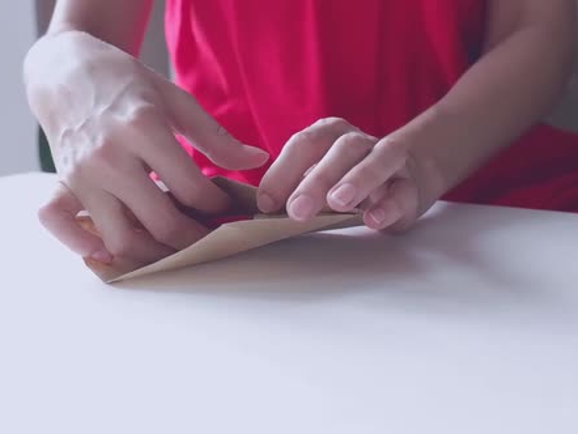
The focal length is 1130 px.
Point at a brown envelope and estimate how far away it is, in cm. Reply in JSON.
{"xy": [228, 235], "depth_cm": 61.7}
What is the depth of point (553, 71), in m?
0.856
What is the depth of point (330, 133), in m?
0.676
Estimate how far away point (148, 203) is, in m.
0.639
